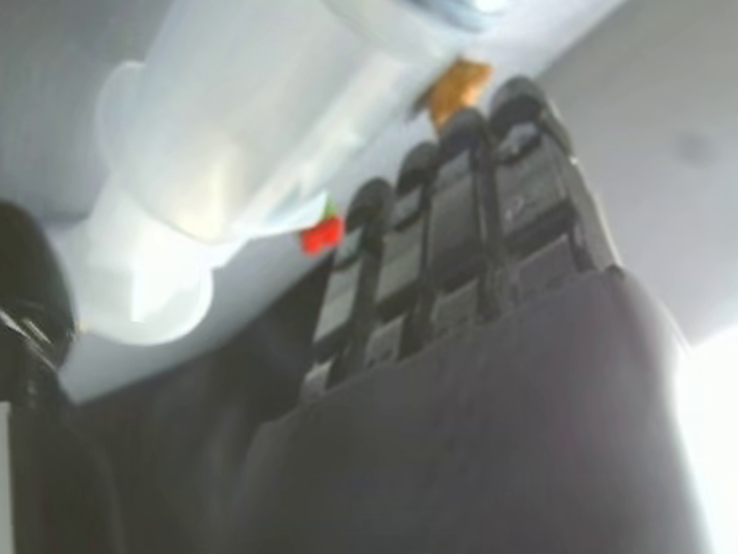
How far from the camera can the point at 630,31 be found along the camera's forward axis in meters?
0.414

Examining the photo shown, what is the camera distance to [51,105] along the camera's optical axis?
16.3cm

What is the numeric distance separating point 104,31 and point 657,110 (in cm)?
43.6

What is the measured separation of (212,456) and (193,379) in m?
0.099

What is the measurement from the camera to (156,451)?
0.609m

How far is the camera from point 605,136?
0.462 meters

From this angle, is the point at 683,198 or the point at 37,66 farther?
the point at 683,198

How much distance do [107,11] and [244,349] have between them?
0.588m

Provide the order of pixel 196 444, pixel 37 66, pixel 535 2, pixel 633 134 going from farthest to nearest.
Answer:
pixel 196 444 → pixel 633 134 → pixel 535 2 → pixel 37 66

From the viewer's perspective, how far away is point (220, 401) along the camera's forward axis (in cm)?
65.6

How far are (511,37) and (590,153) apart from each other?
20.6 centimetres

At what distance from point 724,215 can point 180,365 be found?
2.021ft

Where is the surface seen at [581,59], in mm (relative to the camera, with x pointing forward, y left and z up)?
(443, -186, 191)

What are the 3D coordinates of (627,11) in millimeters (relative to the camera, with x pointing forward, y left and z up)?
(409, -211, 217)

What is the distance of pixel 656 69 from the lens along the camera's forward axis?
41.8 centimetres

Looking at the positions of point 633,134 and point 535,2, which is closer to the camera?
point 535,2

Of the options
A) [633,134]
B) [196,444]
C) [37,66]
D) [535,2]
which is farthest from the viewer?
[196,444]

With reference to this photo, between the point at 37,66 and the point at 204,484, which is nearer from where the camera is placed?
the point at 37,66

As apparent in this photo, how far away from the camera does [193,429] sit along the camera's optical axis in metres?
0.632

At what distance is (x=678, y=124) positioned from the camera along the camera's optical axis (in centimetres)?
42.7

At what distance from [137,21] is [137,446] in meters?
0.570

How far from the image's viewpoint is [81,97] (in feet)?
0.544

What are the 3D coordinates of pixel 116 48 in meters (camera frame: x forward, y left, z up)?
(0.154, 0.076, 0.069)
